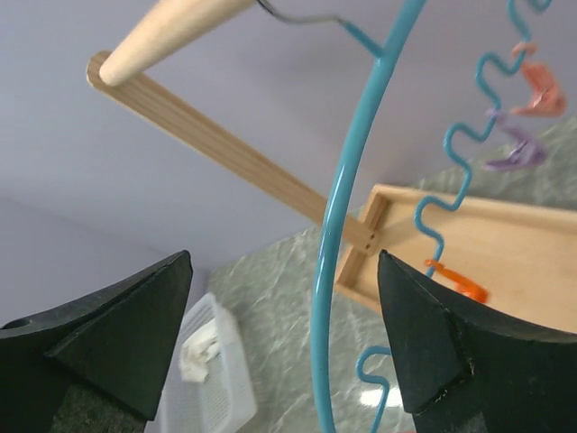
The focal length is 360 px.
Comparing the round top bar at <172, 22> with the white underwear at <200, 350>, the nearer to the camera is the round top bar.
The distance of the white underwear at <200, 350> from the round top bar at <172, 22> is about 37 inches.
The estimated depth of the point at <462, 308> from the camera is 3 inches.
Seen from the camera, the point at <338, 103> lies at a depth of 23 inches.
